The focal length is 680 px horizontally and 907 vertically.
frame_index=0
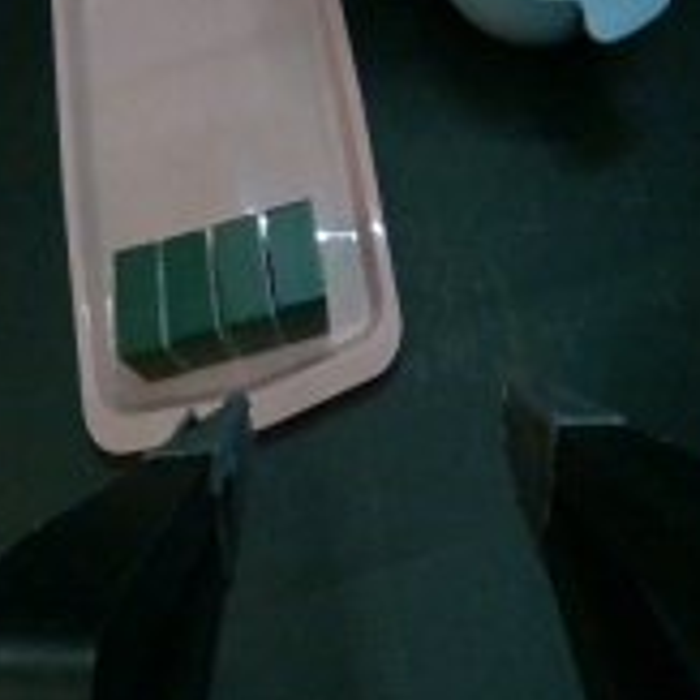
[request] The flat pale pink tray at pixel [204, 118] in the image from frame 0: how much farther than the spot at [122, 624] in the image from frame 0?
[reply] About 25 centimeters
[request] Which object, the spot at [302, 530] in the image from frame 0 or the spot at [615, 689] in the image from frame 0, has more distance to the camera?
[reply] The spot at [302, 530] in the image from frame 0
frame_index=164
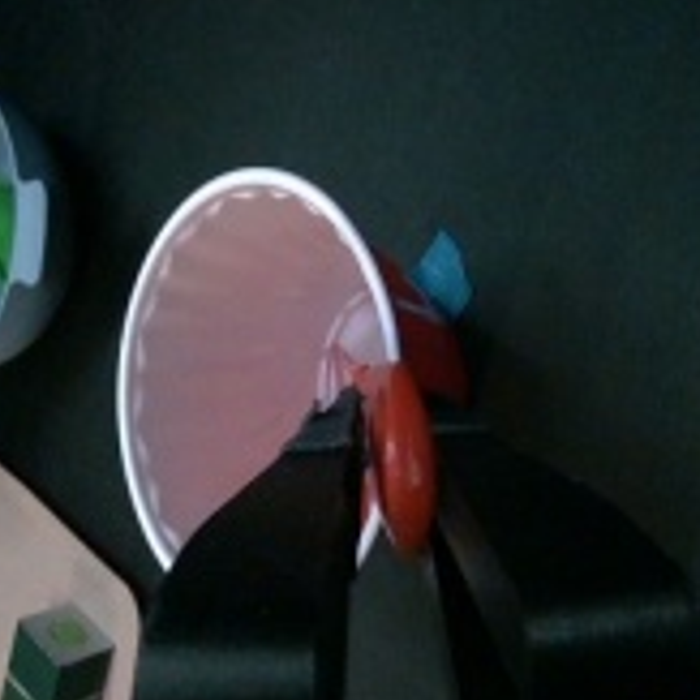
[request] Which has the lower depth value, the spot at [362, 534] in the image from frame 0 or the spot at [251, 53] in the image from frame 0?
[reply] The spot at [362, 534] in the image from frame 0
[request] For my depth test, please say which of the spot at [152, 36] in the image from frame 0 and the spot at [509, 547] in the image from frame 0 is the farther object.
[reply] The spot at [152, 36] in the image from frame 0
